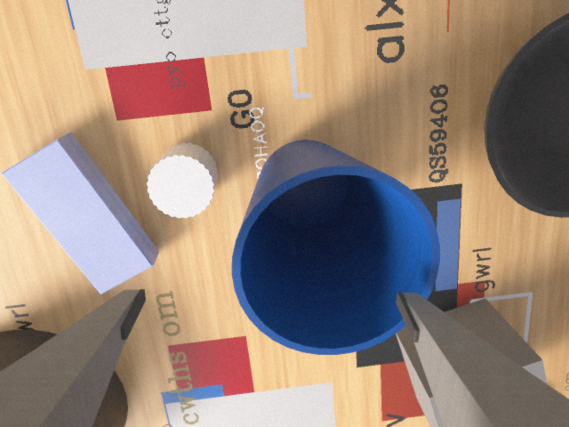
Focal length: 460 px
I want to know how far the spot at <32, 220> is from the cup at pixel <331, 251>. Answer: 162 millimeters
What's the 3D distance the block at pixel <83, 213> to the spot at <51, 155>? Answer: 32 millimeters
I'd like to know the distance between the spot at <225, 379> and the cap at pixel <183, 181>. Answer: 144 millimeters
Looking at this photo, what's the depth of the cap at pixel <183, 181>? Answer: 217 millimeters
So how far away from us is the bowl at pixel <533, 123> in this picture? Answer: 245 millimeters
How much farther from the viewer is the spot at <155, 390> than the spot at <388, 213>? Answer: 98 millimeters
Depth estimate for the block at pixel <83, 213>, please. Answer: 229 millimeters
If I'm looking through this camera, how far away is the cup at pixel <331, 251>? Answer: 230 millimeters
